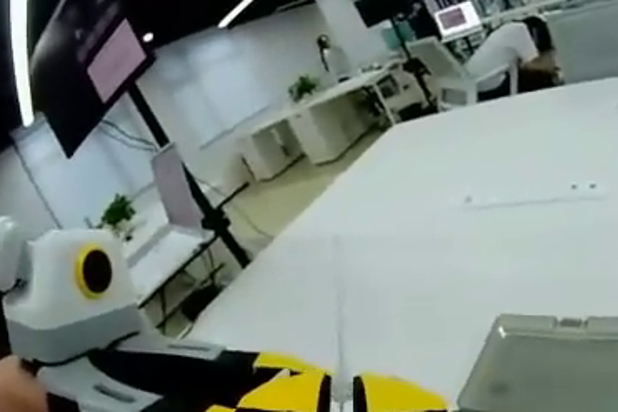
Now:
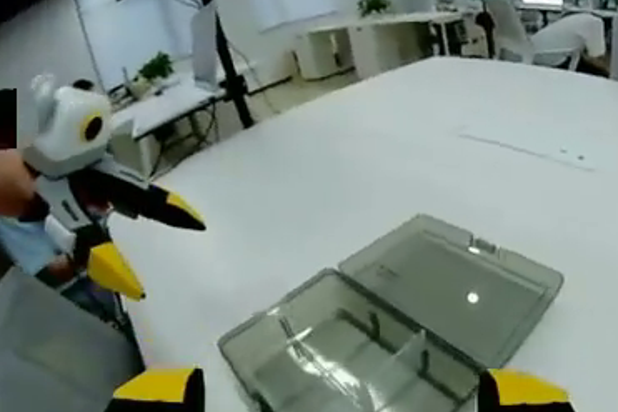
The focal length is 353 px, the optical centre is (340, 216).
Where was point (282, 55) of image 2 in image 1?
[231, 164]
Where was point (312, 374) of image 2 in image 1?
out of view
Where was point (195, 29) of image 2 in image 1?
[158, 171]
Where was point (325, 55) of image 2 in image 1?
[273, 151]
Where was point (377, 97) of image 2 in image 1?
[365, 191]
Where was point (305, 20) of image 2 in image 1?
[243, 123]
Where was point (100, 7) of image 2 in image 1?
[46, 160]
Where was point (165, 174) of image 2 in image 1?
[189, 335]
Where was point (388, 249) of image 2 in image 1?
[486, 363]
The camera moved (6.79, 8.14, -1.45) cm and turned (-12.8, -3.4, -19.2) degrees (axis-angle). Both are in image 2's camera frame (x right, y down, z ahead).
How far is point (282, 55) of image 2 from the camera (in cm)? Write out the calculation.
Same point in image 1: (231, 164)
Lens distortion: too large to triangulate
Depth ~ 492.9 cm
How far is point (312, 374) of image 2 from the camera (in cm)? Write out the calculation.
Same point in image 1: out of view, so can't triangulate
Depth ~ 25.9 cm
